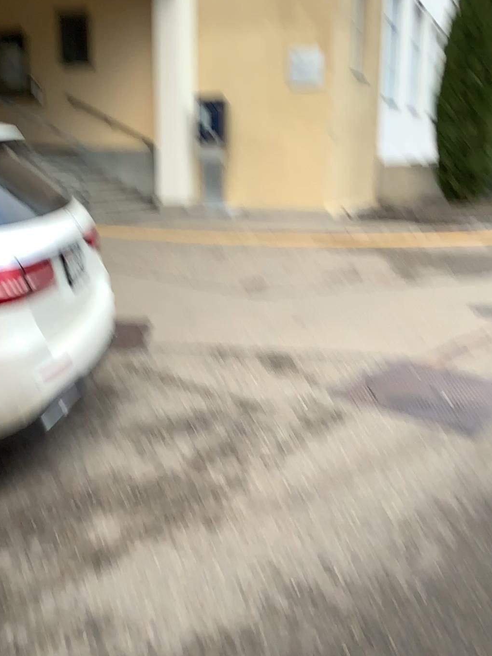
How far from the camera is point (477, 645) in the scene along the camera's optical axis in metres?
2.23

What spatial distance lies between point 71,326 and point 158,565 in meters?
1.02

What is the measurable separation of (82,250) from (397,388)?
5.88ft

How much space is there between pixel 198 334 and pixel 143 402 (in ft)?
3.39

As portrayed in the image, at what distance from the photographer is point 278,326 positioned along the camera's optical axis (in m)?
4.93

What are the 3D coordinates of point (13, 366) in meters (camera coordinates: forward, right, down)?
(2.62, -0.80, 0.13)

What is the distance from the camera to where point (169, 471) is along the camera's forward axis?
3185 mm

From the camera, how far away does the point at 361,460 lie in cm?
339

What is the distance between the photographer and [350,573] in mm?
2527

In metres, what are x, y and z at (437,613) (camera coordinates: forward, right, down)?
(2.33, 0.56, 0.84)

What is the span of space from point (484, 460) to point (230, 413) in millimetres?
1180

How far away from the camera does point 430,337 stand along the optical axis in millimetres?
4757

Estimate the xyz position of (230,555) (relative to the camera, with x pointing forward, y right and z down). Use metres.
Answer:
(2.61, -0.05, 0.76)

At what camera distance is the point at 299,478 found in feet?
10.5

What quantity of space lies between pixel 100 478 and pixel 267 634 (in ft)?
3.64

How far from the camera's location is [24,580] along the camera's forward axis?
8.04ft

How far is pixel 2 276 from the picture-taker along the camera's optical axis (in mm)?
2644
